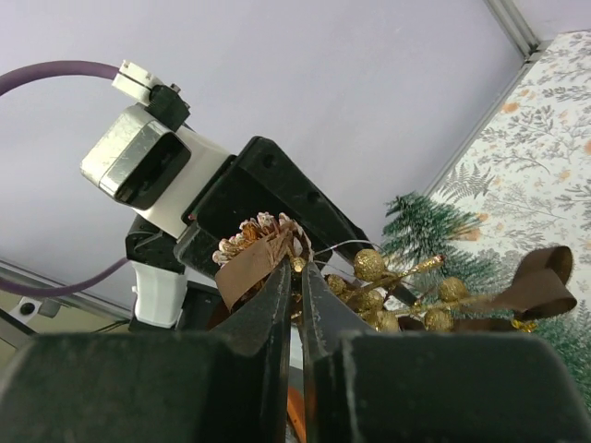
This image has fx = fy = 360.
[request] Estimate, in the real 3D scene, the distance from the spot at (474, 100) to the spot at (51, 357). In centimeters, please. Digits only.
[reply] 99.6
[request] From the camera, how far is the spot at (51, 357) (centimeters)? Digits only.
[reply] 3.2
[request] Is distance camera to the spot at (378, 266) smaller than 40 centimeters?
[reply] yes
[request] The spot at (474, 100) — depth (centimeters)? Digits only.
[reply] 86.6
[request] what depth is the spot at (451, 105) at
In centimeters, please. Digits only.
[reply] 85.4
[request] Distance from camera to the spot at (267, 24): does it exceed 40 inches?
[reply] no
